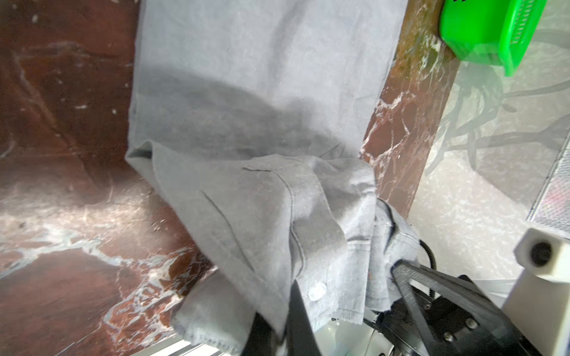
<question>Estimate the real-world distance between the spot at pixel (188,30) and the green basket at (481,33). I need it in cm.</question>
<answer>41.5</answer>
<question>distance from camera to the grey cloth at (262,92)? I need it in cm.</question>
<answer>15.7</answer>
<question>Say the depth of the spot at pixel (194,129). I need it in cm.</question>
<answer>13.8</answer>
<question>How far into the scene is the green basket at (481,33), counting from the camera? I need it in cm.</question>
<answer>30.0</answer>
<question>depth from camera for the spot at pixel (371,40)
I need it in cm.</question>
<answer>22.2</answer>
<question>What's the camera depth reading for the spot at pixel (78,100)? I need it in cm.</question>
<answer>10.3</answer>
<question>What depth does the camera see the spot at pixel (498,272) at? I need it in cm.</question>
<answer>47.7</answer>
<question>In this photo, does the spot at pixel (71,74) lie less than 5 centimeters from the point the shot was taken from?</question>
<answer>no</answer>
